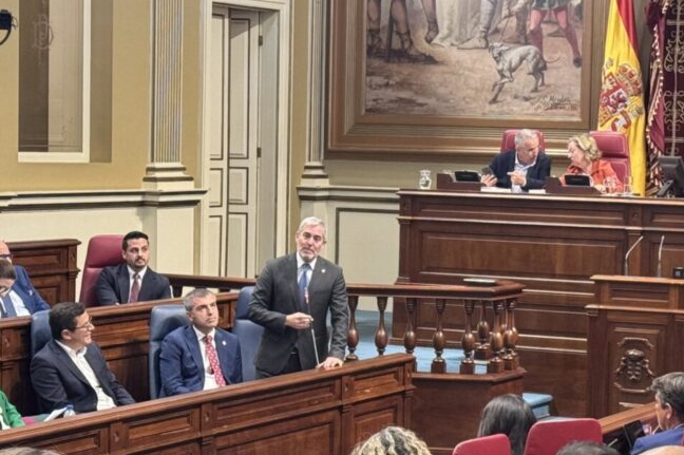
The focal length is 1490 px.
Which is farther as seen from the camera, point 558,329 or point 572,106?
point 572,106

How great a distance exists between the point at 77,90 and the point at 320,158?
97.8 inches

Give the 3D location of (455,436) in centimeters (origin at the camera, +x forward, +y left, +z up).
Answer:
(827, -63, -117)

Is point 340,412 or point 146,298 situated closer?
point 340,412

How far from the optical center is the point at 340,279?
7125 millimetres

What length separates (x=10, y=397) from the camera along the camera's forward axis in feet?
21.2

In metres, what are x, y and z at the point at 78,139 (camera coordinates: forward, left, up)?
(10.73, 1.90, 0.63)

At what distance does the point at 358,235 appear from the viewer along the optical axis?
40.6ft

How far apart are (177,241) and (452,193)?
8.07 ft

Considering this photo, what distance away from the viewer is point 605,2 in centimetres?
1140

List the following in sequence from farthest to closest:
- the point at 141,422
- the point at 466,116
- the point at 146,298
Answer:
the point at 466,116, the point at 146,298, the point at 141,422

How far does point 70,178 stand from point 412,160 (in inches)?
118

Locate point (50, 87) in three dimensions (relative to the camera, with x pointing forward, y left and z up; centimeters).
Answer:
(1080, 211, 102)

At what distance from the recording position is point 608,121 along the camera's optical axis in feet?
36.7

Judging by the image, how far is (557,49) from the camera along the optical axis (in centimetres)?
1159

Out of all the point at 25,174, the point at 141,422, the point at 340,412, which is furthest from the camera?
the point at 25,174

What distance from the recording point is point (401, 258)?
982 centimetres

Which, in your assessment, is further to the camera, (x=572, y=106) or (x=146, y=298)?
(x=572, y=106)

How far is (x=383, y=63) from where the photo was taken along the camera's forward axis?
12.2 metres

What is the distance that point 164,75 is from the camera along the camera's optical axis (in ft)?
36.2

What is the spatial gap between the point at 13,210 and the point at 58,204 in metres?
0.42

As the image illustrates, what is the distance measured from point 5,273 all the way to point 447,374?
2563 mm

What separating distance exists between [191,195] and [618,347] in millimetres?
4014
